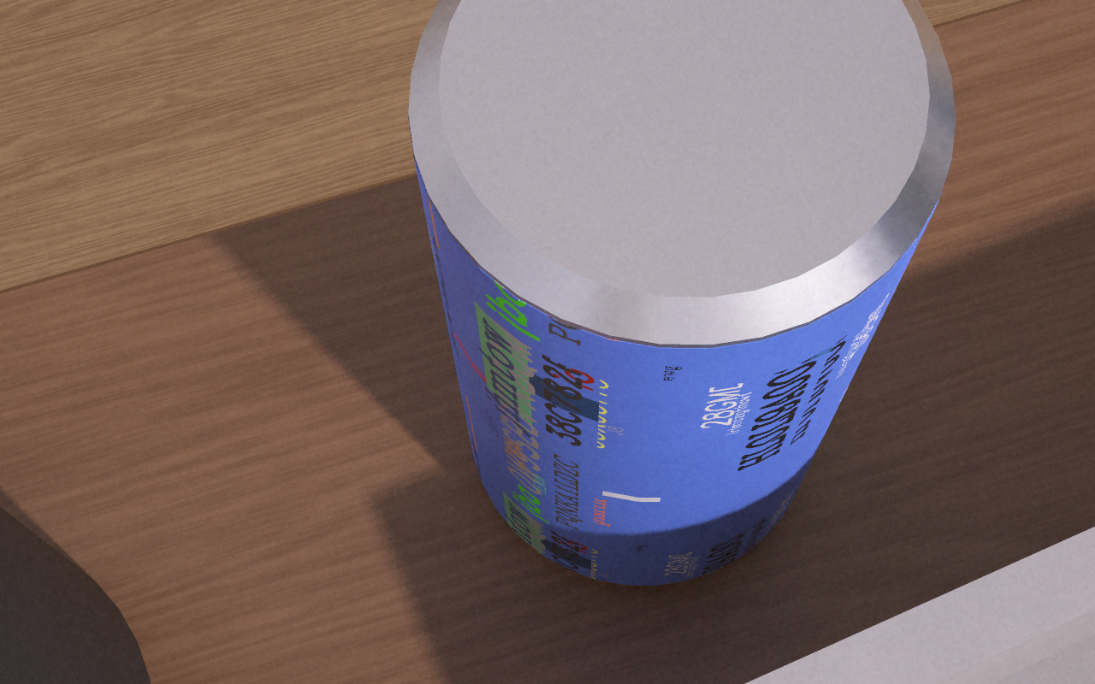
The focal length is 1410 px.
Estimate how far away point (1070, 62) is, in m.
0.312
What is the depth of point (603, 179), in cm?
16.2
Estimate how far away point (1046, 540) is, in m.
0.269
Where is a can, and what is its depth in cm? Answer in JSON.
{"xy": [668, 251], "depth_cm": 15.8}
